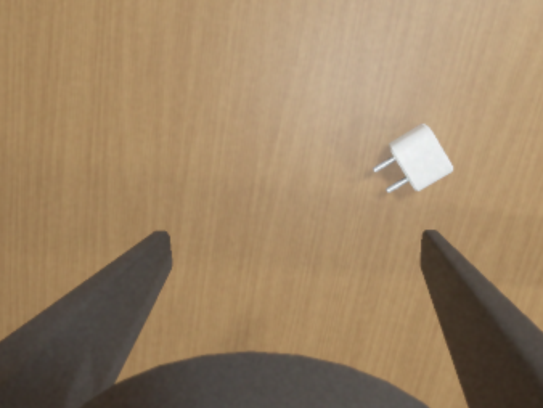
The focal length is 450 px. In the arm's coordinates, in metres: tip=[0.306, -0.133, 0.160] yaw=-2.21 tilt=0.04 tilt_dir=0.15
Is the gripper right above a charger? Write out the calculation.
Charger: pixel (418, 158)
Going straight down, the gripper lands at: (315, 142)
Error right in the image ≈ 0.074 m
Error up in the image ≈ -0.006 m
Image right, in the arm's axes = (cos(yaw), sin(yaw)) = (cos(-2.21), sin(-2.21)) = (-0.597, -0.803)
Image up, in the arm's axes = (-sin(yaw), cos(yaw)) = (0.803, -0.597)
Move = error right × image right + error up × image up = 0.074 × (-0.597, -0.803) + (-0.006) × (0.803, -0.597) = (-0.049, -0.056) m
Target = tip + move = (0.306, -0.133) + (-0.049, -0.056) = (0.257, -0.189) m
Length of the move = √((-0.049)² + (-0.056)²) = 0.074 m
Lined up (within 0.02 m)? 0.074 ≥ 0.02, so no
